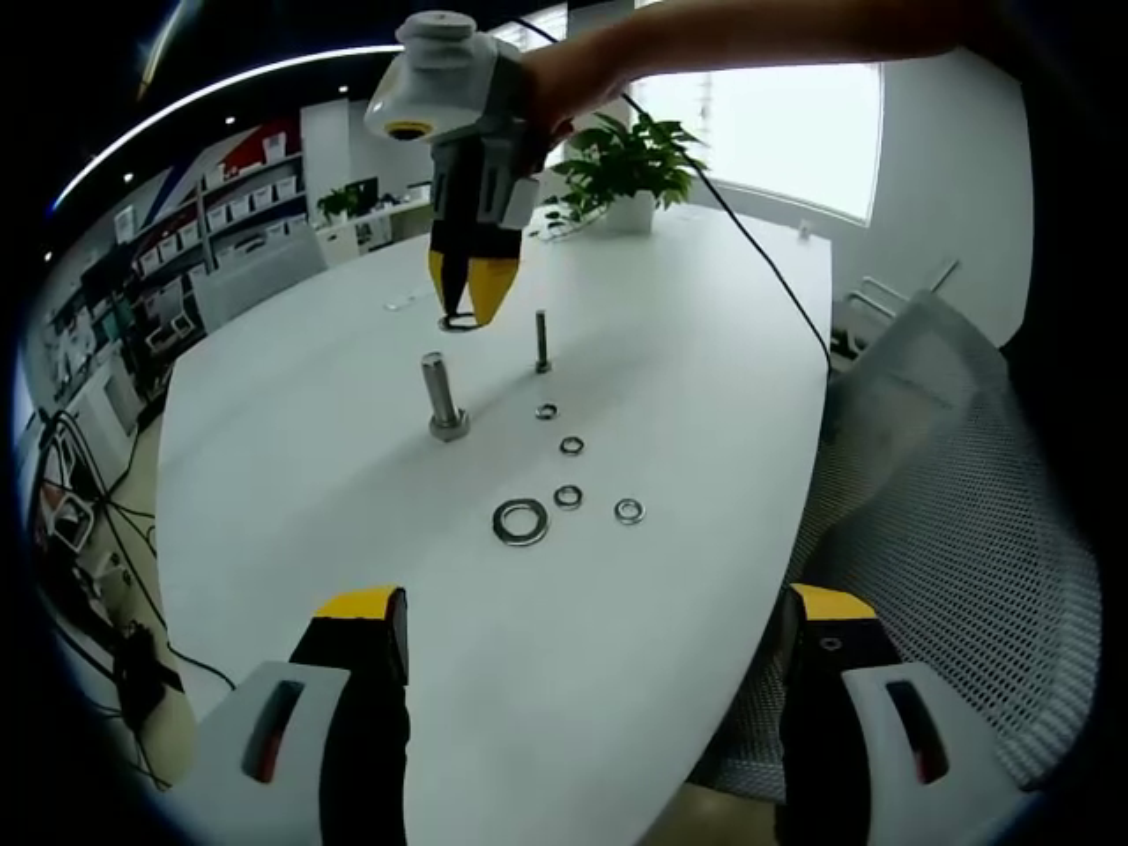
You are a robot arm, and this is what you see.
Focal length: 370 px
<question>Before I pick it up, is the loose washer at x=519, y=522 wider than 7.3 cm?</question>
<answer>no</answer>
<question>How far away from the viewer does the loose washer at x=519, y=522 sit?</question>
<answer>Around 22.6 cm.</answer>
